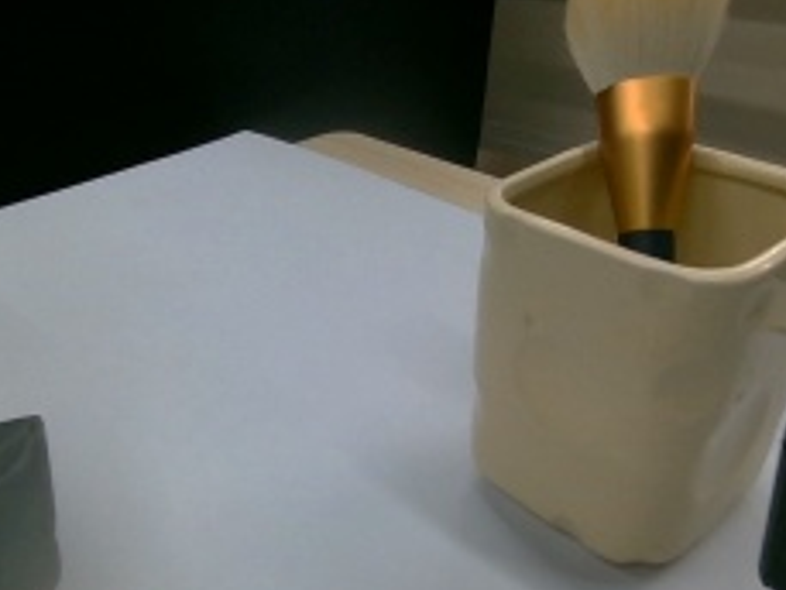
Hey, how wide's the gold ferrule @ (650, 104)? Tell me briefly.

About 2.5cm.

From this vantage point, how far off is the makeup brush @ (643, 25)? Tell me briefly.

Estimated at 21.8cm.

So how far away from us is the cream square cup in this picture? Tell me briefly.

Roughly 19.0cm.

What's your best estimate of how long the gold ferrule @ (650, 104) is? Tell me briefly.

Estimated 4.5cm.

